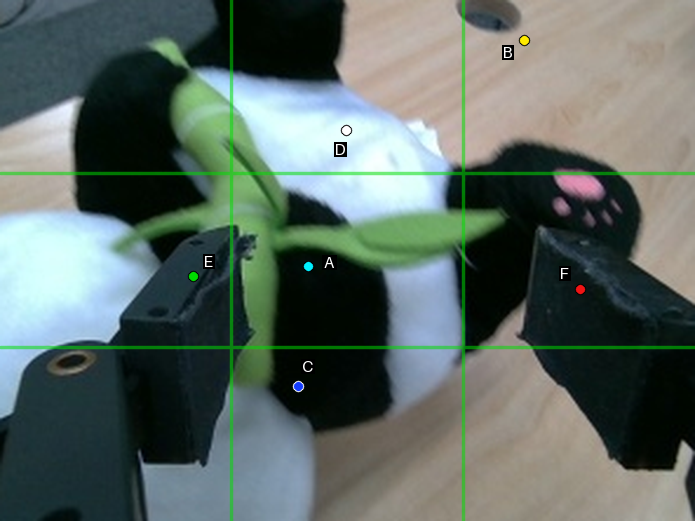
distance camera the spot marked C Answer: 14.3 centimeters
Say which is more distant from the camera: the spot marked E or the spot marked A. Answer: The spot marked A
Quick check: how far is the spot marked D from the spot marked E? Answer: 10.3 centimeters
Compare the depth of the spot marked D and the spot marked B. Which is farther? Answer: The spot marked B
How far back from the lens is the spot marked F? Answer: 8.5 centimeters
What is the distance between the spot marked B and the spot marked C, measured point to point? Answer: 32.6 centimeters
